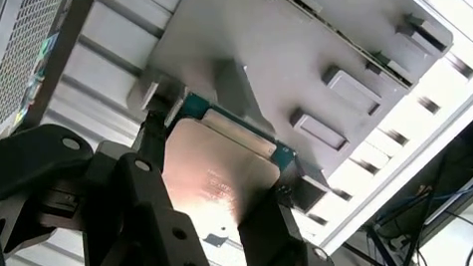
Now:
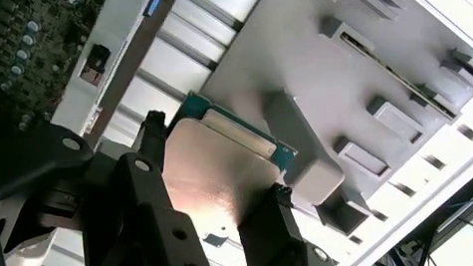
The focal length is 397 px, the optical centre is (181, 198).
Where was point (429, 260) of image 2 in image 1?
[418, 254]
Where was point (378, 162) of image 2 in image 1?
[336, 136]
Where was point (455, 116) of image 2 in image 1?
[411, 84]
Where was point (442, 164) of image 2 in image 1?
[405, 140]
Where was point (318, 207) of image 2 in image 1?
hidden
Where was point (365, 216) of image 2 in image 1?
[323, 193]
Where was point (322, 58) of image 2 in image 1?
[271, 23]
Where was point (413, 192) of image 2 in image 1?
[377, 170]
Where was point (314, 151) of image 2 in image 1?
[243, 110]
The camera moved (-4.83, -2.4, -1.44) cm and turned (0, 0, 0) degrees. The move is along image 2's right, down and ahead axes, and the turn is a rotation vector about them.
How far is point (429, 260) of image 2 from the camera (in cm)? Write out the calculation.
Same point in image 1: (418, 254)
Lens distortion: small
With the camera's turn undone = (418, 254) rotated by (0, 0, 0) degrees = (418, 254)
Parallax in x = 418 - 429 = -11 px
Pixels from centre = 418 - 181 = 237 px
Depth = (focal length * move right - pixels from centre * move ahead) / parallax = (397 * (-4.83) - 237 * (-1.44)) / (-11) = (-1917.51 - (-341.28)) / (-11) = -1576.23 / (-11) = 143.3 cm
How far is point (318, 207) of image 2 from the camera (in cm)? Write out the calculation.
Same point in image 1: hidden, so can't triangulate
Estimated depth ~ 42.2 cm
